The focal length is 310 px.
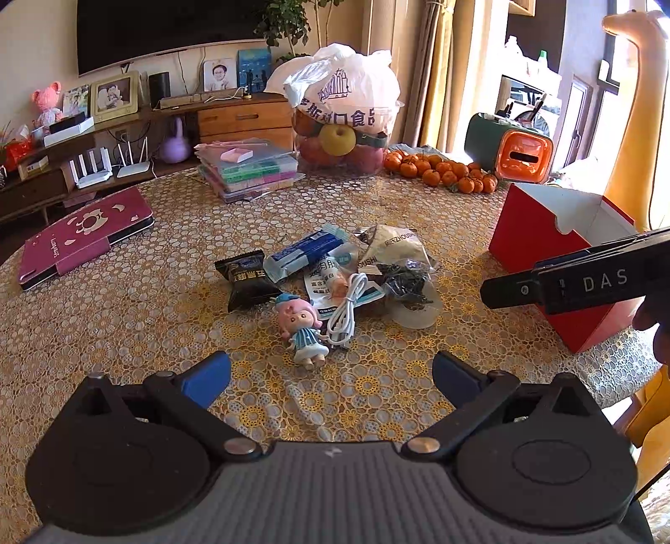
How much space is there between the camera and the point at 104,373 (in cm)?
22.9

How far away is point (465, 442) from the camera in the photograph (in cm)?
5.9

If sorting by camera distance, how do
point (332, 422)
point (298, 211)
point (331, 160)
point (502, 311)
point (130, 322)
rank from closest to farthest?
point (332, 422)
point (130, 322)
point (502, 311)
point (298, 211)
point (331, 160)

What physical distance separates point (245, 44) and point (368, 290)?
183.6cm

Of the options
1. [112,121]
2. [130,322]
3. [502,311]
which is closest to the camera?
[130,322]

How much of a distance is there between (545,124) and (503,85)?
525 mm

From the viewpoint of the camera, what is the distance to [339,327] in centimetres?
27.4

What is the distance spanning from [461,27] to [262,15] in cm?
103.9

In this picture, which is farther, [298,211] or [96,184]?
[96,184]

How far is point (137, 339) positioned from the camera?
264 millimetres

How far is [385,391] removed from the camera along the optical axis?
24.4 centimetres

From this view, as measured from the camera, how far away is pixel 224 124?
4.515ft

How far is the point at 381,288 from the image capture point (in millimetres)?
310

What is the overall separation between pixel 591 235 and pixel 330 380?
561 mm

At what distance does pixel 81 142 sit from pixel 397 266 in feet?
6.100

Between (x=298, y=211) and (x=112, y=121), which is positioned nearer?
(x=298, y=211)

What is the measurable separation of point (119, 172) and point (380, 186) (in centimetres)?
158.5

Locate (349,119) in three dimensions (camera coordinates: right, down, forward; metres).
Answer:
(0.030, -0.274, 0.487)

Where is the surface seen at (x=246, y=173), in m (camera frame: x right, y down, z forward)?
(-0.136, -0.170, 0.467)

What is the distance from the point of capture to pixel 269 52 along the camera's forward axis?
145.7cm

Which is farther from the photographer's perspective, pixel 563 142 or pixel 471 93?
pixel 563 142

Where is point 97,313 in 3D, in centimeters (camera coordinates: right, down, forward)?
(-26.6, 3.7, 28.2)

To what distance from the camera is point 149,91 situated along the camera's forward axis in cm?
134.4
